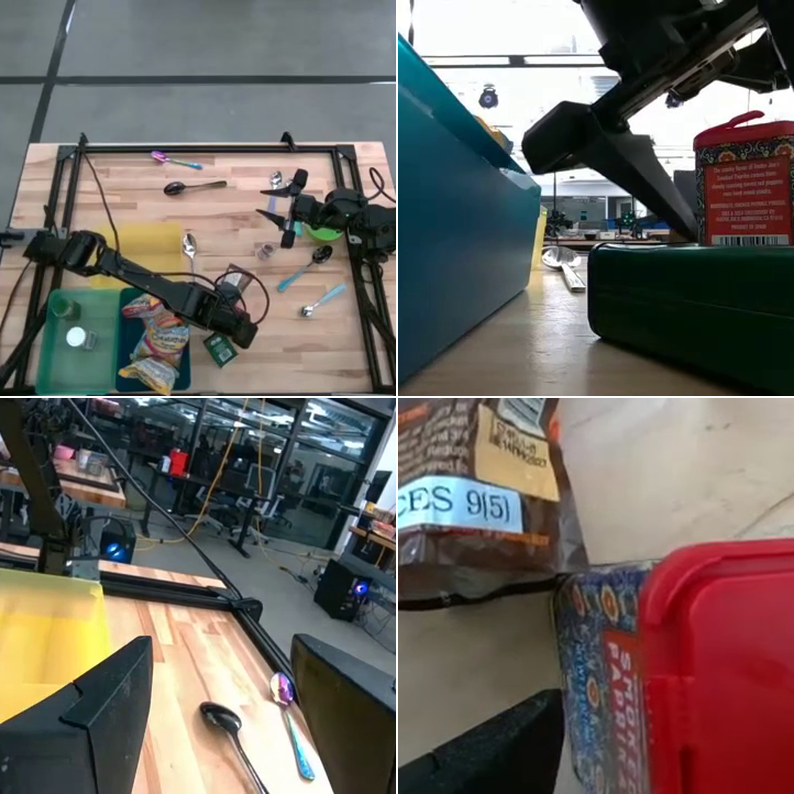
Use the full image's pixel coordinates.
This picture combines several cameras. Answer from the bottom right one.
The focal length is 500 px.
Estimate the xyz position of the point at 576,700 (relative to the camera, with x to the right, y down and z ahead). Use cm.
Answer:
(-0.4, 2.5, 11.9)

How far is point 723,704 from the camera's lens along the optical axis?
0.215 feet

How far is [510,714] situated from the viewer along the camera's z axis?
0.312ft

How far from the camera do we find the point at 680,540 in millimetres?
148

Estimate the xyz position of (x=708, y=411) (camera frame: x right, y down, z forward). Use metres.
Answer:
(0.034, -0.055, 0.149)

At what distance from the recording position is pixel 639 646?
0.229 ft

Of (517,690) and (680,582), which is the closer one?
(680,582)

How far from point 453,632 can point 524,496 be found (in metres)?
0.044

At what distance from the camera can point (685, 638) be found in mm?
65

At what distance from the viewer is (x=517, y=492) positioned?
10.9 centimetres

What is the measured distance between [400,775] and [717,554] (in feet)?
0.174

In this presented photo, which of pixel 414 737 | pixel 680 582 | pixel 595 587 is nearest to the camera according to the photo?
pixel 680 582

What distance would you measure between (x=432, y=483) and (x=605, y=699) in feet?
0.168

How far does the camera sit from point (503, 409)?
0.364 feet

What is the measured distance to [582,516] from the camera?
0.141 meters

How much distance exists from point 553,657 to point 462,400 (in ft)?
0.219

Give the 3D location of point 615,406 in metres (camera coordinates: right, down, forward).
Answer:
(0.006, -0.052, 0.142)

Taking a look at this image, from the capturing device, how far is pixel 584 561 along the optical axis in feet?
0.404

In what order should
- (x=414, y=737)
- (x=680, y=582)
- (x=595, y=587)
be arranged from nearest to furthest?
(x=680, y=582)
(x=595, y=587)
(x=414, y=737)

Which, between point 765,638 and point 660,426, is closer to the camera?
point 765,638

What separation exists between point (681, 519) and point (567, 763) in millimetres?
77
